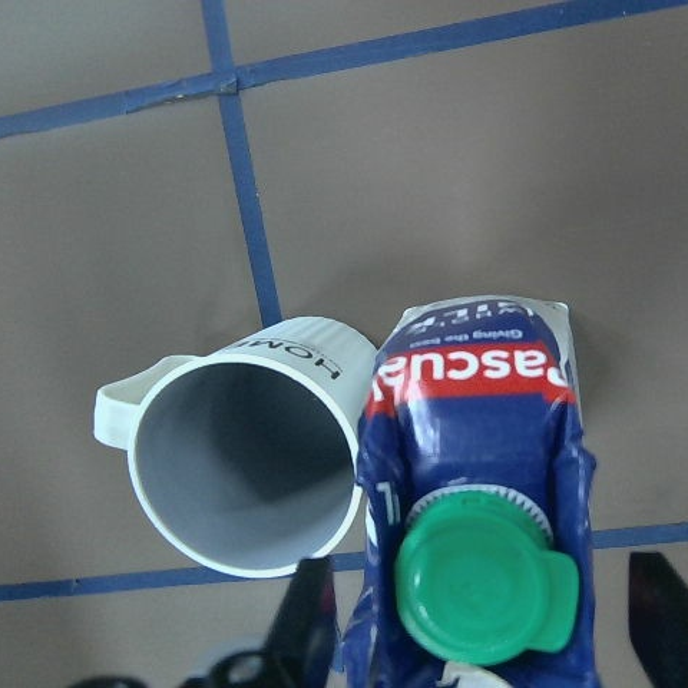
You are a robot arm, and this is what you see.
- How far ahead along the tool axis is the cup at <237, 436> from the TCP? Tell me briefly.
- Estimated 14.6cm.
- How far do I shift left or right to line up with the cup at <237, 436>? Tell me briefly.
- Maybe 10.1cm left.
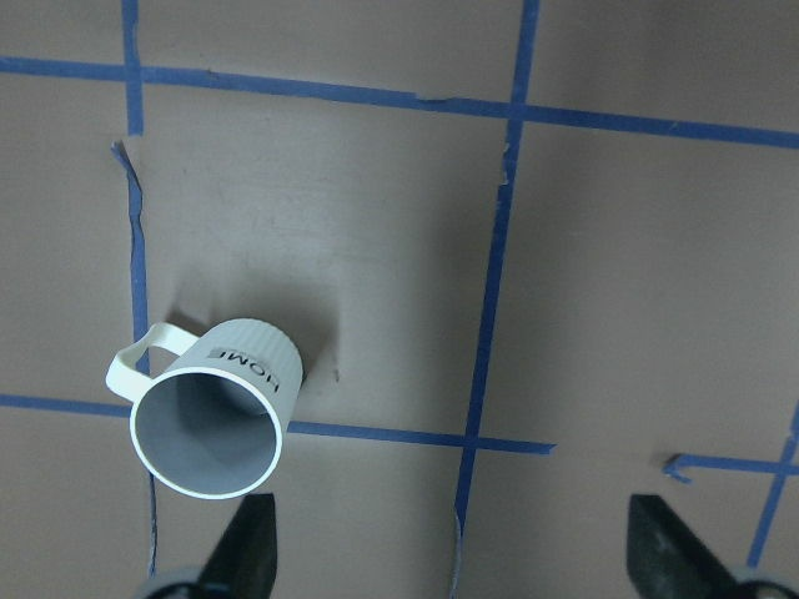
- How far ahead along the tool axis is the cup at <197, 439> from the TCP? Tell me briefly.
- Estimated 17.8cm.
- How far do I shift left or right to line up with the cup at <197, 439>? Tell me briefly.
- Maybe 13.4cm left.
